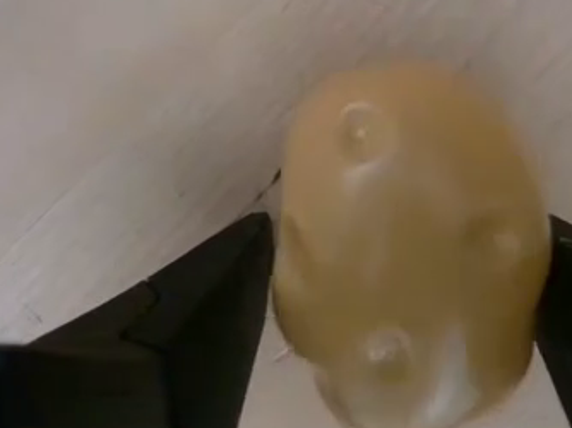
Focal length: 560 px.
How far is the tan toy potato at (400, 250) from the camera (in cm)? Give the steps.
Actual span ≈ 4.0 cm
Edges: (278, 250), (548, 250)
Span in pixels = 548 - 278 = 270 px
Distance from the camera = focal length * actual span / span in pixels = 560 * 4.0 / 270 = 8.3 cm
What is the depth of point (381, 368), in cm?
8.1
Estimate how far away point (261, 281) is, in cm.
9.3
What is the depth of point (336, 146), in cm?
8.2
